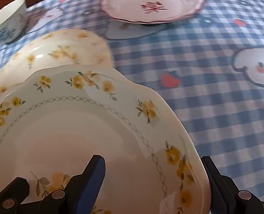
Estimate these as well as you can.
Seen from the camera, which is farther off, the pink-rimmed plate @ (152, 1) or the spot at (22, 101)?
Probably the pink-rimmed plate @ (152, 1).

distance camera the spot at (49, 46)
Somewhere near 24.9 cm.

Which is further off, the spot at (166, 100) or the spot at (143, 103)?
I'd go with the spot at (166, 100).

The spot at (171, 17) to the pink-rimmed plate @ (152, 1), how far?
It comes to 6.8 cm.

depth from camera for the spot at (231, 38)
Estimated at 24.4 cm.

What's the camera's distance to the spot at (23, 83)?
Depth: 14.0 cm.

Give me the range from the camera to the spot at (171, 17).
Roughly 27.2 cm from the viewpoint.

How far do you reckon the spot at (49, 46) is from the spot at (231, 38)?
Straight line: 28.8 cm.

